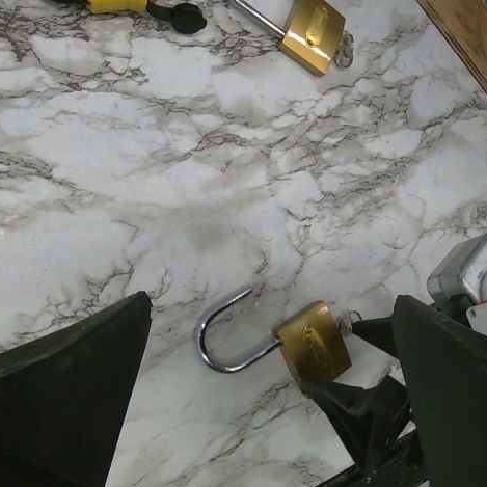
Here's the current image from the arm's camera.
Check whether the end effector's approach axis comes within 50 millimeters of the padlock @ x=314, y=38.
Yes.

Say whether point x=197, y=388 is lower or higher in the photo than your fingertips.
Lower.

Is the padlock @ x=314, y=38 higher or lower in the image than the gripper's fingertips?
Higher.

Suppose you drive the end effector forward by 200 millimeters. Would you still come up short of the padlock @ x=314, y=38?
Yes.

